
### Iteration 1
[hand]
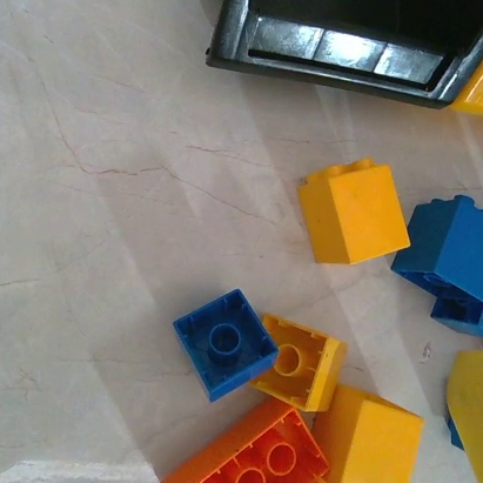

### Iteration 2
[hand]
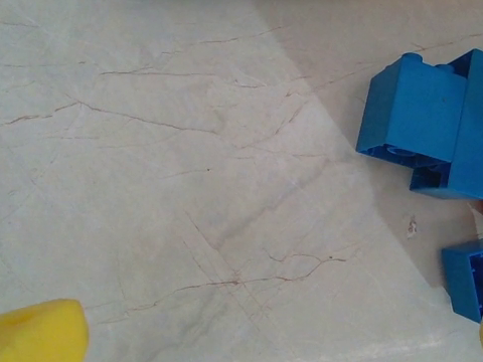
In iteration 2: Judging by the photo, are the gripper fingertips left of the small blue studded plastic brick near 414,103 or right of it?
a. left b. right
a

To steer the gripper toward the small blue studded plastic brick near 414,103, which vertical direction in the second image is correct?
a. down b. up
b

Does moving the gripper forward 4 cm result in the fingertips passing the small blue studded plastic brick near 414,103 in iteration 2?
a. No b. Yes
a

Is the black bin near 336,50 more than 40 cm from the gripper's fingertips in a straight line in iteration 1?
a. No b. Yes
a

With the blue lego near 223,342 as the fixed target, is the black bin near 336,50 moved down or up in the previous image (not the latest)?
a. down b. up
a

